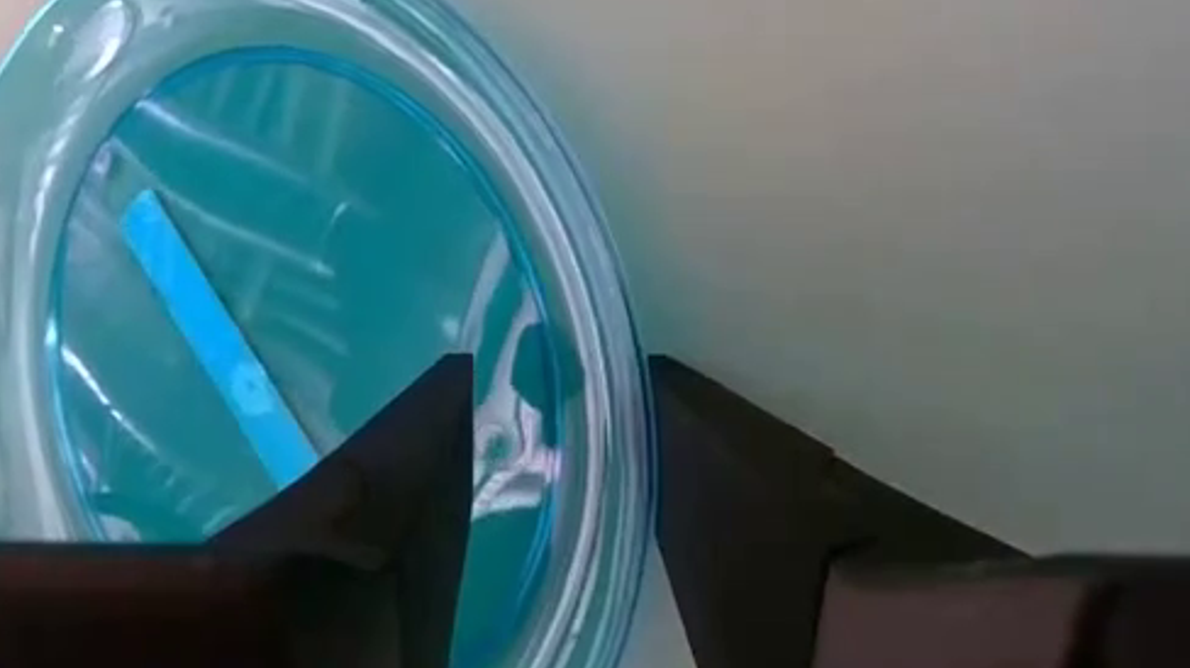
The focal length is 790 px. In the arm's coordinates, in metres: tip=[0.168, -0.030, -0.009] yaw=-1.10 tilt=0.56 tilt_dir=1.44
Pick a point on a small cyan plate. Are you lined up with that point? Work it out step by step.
Small cyan plate: pixel (279, 288)
Going straight down, the gripper lands at: (566, 379)
Error right in the picture ≈ -0.052 m
Error up in the picture ≈ 0.011 m
Picture right, in the arm's axes = (cos(yaw), sin(yaw)) = (cos(-1.10), sin(-1.10)) = (0.454, -0.891)
Picture up, in the arm's axes = (-sin(yaw), cos(yaw)) = (0.891, 0.454)
Move = error right · picture right + error up · picture up = -0.052 · (0.454, -0.891) + 0.011 · (0.891, 0.454) = (-0.014, 0.051) m
New position = tip + move = (0.168, -0.030) + (-0.014, 0.051) = (0.154, 0.021) m
Distance to move = √((-0.014)² + 0.051²) = 0.053 m
Lined up (within 0.02 m)? 0.053 ≥ 0.02, so no
